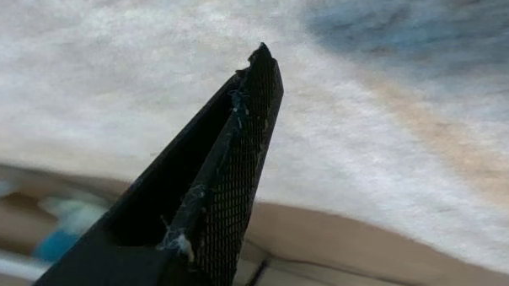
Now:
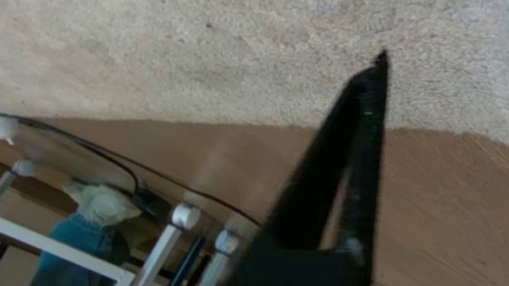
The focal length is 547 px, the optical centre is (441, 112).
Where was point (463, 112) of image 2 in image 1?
[375, 216]
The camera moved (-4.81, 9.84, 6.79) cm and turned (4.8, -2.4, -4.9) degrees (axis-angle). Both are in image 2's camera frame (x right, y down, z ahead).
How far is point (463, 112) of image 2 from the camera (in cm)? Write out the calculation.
In image 1: (375, 216)
Lens distortion: small
Without the rotation = (375, 216) rotated by (-4.8, 2.4, 4.9) degrees = (386, 259)
Disparity in y = 259 - 112 = 147 px
Pixels from centre = 259 - 112 = 147 px
Depth = (focal length × move down - pixels from centre × move ahead) / disparity = (547 × 9.84 - 147 × 6.79) / 147 = (5382.48 - 998.13) / 147 = 4384.35 / 147 = 29.8 cm
